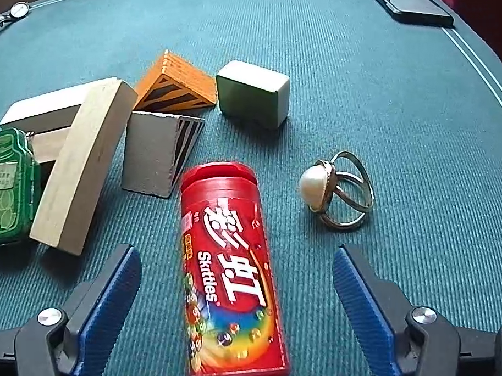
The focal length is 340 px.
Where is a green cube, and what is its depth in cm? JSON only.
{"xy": [253, 93], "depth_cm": 18.6}
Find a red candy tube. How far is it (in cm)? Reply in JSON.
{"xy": [232, 311], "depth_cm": 10.3}
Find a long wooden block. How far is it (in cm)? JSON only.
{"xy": [70, 197], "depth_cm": 14.0}
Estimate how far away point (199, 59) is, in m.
0.26
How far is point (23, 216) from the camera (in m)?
0.14
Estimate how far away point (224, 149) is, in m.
0.19
